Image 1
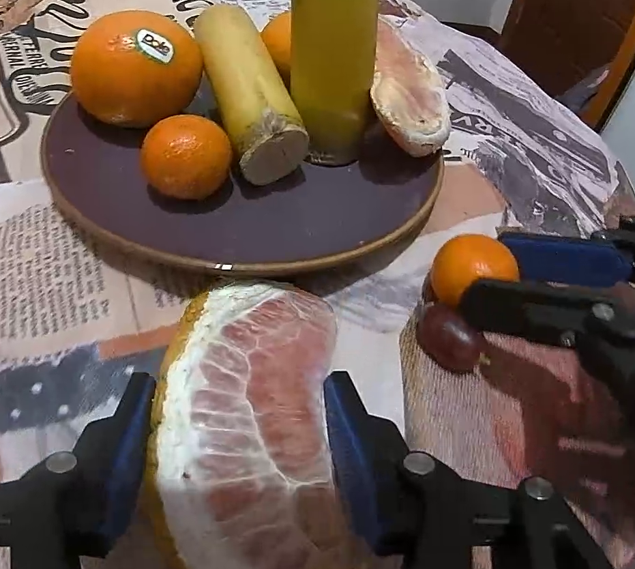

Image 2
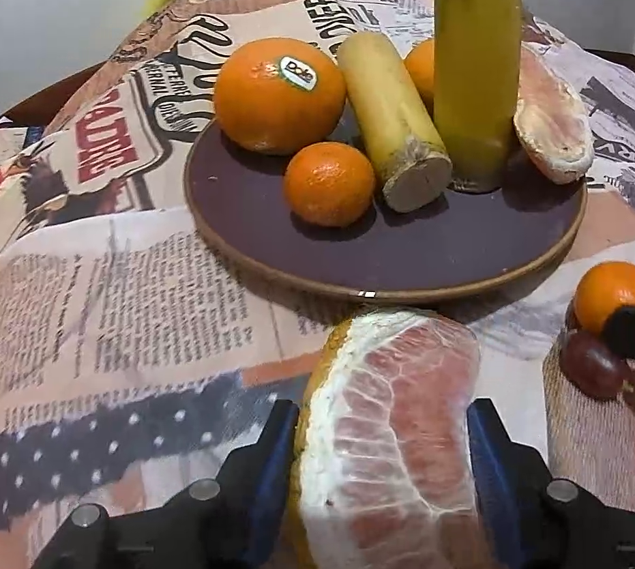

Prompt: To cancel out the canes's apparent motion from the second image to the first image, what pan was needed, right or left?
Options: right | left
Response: left

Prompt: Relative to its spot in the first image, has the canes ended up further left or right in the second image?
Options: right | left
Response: right

